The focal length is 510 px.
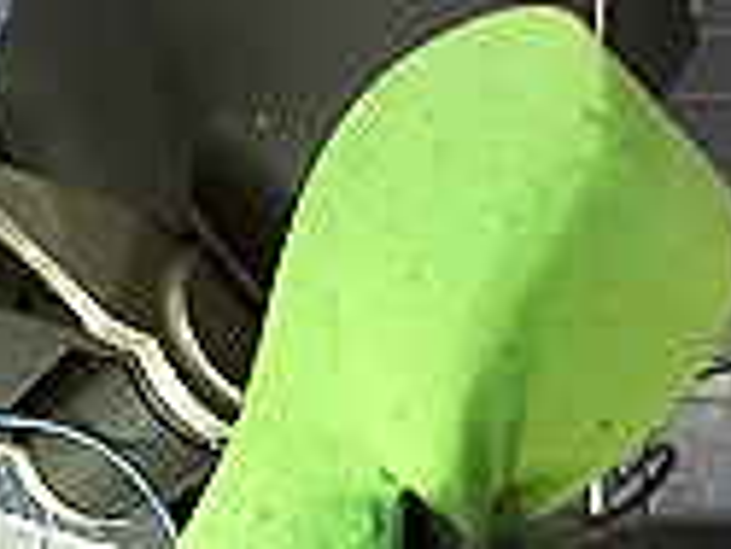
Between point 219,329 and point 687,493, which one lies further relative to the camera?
point 687,493

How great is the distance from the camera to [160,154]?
328mm

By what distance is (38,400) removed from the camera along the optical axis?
0.285m

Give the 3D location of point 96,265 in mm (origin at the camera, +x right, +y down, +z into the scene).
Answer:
(-126, -4, 235)

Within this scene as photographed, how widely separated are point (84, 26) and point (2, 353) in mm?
239

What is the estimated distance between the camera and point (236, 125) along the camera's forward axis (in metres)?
0.289

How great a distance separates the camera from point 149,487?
253 mm

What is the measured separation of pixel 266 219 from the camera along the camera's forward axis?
0.279 m

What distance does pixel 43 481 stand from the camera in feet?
0.997

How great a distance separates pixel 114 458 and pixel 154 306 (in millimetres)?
91

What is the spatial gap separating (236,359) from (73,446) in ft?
0.419

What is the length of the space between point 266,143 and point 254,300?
0.289 ft

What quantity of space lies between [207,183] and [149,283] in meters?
0.064

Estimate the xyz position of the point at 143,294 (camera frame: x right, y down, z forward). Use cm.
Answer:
(-10.7, 1.0, 24.1)

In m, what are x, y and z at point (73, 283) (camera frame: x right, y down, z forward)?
(-0.131, 0.004, 0.225)

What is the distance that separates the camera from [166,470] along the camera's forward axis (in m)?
0.265

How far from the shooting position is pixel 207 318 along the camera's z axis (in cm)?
25.3

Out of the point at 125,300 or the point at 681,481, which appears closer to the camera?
the point at 125,300

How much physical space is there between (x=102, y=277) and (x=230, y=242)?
0.212 feet

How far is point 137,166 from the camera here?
349mm

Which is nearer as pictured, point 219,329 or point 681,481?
point 219,329
